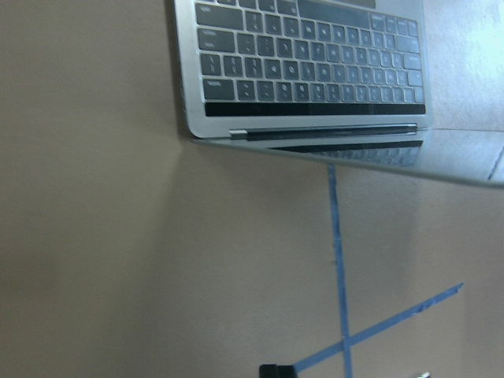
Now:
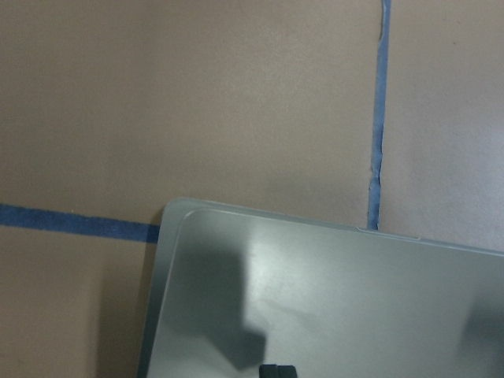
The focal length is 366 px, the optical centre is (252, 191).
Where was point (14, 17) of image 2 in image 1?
out of view
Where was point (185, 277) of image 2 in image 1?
out of view
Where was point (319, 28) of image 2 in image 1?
out of view
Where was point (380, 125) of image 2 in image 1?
out of view
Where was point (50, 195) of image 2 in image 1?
out of view
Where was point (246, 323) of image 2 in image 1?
out of view
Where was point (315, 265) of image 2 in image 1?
out of view
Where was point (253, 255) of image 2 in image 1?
out of view
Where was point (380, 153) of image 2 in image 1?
out of view
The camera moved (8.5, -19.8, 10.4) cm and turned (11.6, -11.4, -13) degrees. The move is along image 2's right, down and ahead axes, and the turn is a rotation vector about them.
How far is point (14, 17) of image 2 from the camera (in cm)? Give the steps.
Same point in image 1: out of view, so can't triangulate
Depth by eye ≈ 18.7 cm
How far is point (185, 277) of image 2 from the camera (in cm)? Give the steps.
Same point in image 1: out of view, so can't triangulate
Depth by eye ≈ 19.8 cm
